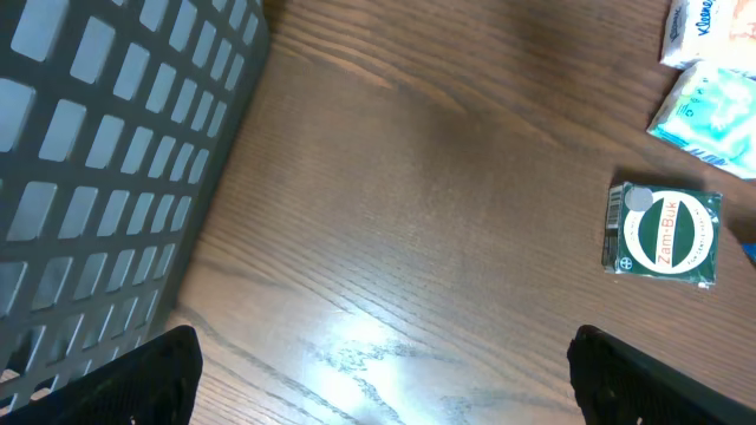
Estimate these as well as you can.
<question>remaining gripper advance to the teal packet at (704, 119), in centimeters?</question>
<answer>Roughly 18.4 cm ahead of the tips.</answer>
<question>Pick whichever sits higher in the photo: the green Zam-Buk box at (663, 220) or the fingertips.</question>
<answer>The green Zam-Buk box at (663, 220) is higher in the photo.</answer>
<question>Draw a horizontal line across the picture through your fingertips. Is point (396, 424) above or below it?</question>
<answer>In the picture, point (396, 424) is below the fingertips.</answer>
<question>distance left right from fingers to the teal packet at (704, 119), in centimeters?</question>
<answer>It's 21.6 cm right.</answer>
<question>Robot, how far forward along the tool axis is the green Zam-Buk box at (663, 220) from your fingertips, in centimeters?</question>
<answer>It's 15.8 cm.</answer>
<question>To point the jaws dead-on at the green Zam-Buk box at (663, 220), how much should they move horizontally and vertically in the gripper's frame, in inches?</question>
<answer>It's 7.5 in right and 1.8 in down in the gripper's frame.</answer>
